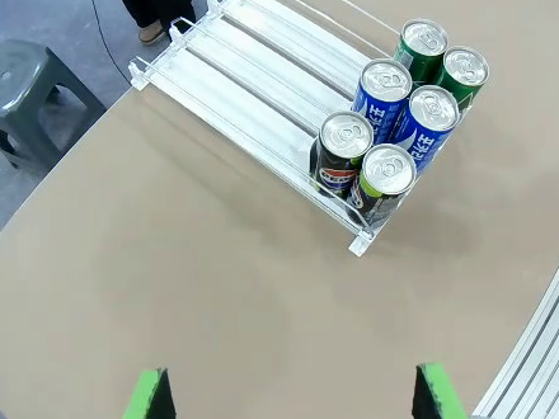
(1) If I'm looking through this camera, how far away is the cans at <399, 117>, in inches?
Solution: 17.9 in.
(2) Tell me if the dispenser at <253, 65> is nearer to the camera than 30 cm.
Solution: No.
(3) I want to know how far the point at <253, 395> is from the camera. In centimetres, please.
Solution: 46.9 cm.
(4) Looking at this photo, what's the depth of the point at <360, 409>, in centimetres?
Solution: 46.4 cm.
